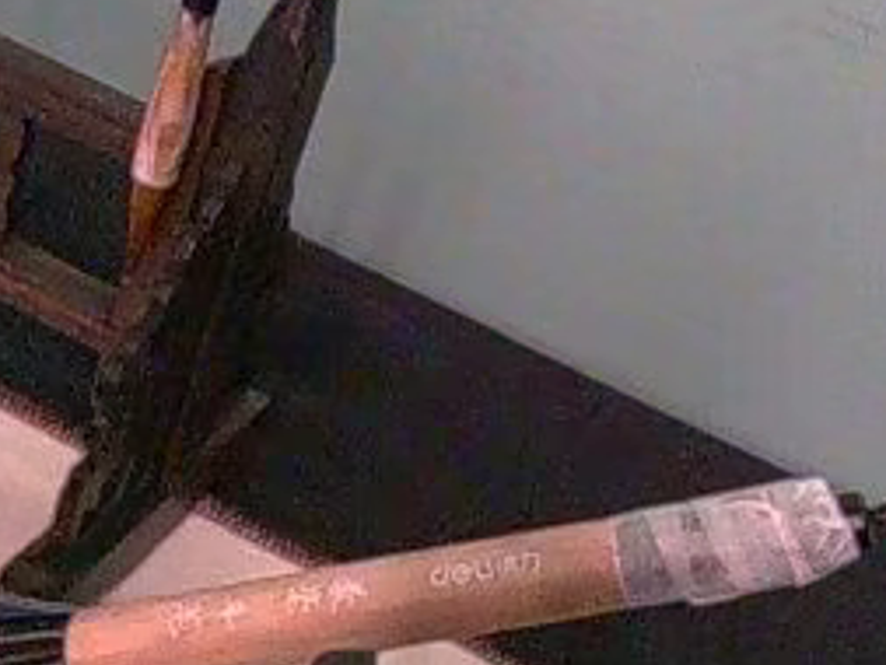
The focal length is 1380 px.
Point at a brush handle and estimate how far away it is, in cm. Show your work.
Pixel: (723, 547)
Endpoints: (451, 546), (468, 639)
Span in pixels = sqrt((468 - 451)^2 + (639 - 546)^2) = 95 px
True span: about 1.3 cm
Distance = focal length * true span / span in pixels = 1380 * 1.3 / 95 = 18.9 cm
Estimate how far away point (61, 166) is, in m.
0.318
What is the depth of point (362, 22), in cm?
46.4
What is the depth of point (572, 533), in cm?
19.6
